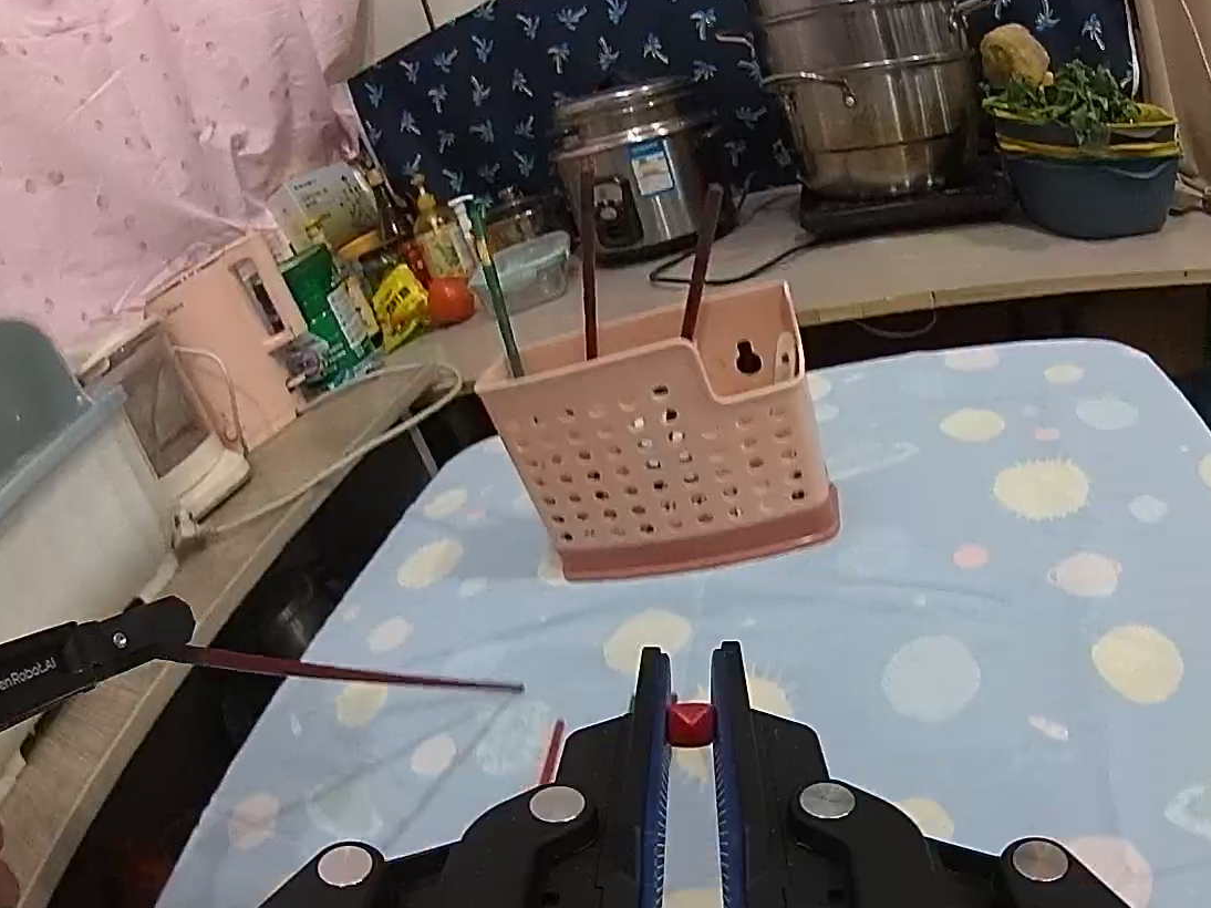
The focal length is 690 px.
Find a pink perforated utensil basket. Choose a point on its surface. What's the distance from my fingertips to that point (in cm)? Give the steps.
Where the fingertips would meet: pixel (699, 689), depth ≈ 12.9 cm
Pink perforated utensil basket: pixel (666, 453), depth ≈ 38.5 cm
Forward = object depth - fingertip depth = 38.5 - 12.9 = 25.6 cm
Right of the fingertips ≈ -1.6 cm
Down from the fingertips ≈ -6.3 cm
Distance = √(forward² + right² + down²) = √(25.6² + (-1.6)² + (-6.3)²) = 26.4 cm
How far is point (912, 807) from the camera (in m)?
0.254
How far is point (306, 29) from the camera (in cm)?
88.6
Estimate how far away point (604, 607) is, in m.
0.421
